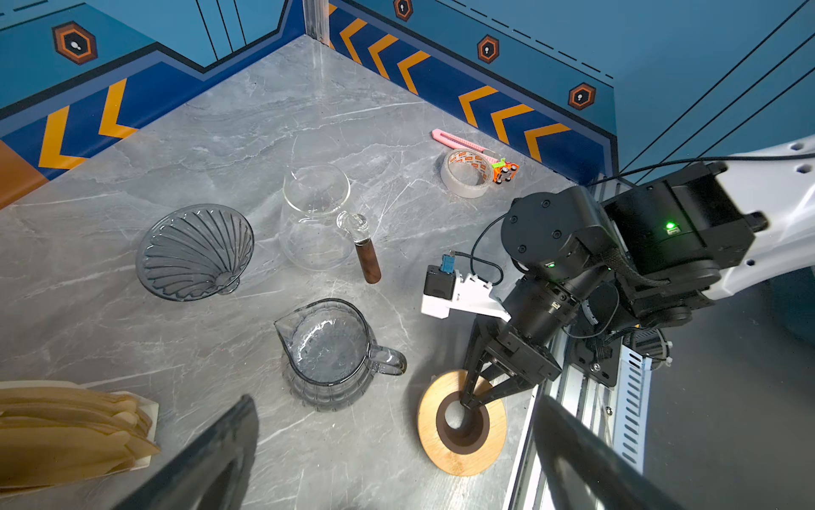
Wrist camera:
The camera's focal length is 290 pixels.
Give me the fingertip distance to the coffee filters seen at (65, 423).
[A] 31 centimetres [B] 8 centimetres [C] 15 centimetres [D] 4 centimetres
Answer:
[A]
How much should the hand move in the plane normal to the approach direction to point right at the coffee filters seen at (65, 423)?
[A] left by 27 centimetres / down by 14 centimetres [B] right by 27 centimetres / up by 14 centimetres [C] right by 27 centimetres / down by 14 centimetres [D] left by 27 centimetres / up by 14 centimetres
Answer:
[A]
